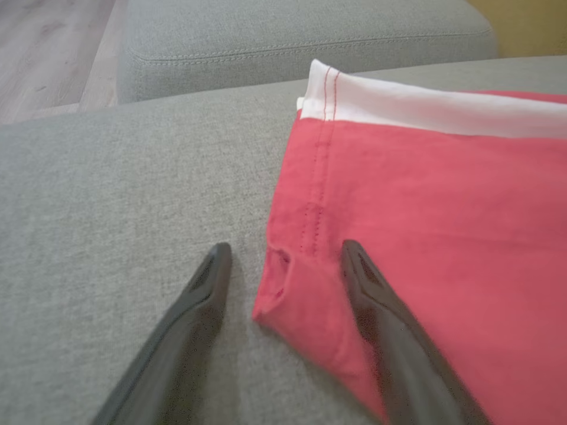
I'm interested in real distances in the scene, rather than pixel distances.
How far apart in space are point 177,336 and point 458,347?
0.243ft

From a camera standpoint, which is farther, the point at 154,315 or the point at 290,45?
the point at 290,45

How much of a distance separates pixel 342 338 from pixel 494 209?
0.081 metres

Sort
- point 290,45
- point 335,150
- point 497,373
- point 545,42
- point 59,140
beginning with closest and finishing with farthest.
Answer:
1. point 497,373
2. point 335,150
3. point 59,140
4. point 290,45
5. point 545,42

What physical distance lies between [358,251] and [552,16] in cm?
55.6

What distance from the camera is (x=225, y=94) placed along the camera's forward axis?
19.9 cm

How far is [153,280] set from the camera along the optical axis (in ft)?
0.321

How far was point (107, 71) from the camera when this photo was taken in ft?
3.444

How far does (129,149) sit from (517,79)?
0.916 ft

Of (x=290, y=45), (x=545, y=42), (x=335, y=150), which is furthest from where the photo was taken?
(x=545, y=42)

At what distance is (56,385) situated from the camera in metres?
0.077

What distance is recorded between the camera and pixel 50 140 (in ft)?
0.550

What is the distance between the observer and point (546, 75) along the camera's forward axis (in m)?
0.223

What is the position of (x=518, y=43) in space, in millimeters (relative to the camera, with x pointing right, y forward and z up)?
(371, 445, 267)

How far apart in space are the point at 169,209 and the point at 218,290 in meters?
0.051

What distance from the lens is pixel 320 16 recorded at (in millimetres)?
367

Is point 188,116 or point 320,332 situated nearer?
point 320,332

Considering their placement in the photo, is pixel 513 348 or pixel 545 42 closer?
pixel 513 348

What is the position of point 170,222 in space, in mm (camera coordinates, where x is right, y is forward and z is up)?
(-45, 115, -4)

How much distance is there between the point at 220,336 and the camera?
0.085m

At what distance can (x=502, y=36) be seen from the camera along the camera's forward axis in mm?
462

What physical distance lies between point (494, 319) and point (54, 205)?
17.1 cm

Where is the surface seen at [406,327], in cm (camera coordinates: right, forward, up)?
(3.0, 6.8, -2.8)
